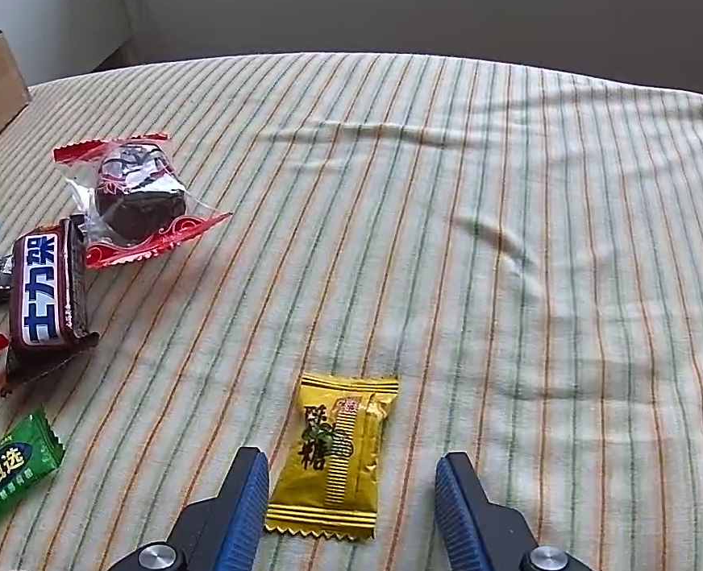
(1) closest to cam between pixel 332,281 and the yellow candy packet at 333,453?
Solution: The yellow candy packet at 333,453
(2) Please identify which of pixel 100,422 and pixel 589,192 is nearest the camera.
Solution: Pixel 100,422
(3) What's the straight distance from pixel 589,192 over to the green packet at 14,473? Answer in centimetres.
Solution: 23.5 cm
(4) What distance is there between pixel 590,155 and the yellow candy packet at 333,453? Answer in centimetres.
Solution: 17.7 cm
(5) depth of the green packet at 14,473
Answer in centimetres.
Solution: 11.8 cm
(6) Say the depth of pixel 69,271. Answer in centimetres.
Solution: 15.8 cm
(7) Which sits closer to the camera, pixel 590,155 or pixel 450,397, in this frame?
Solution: Pixel 450,397
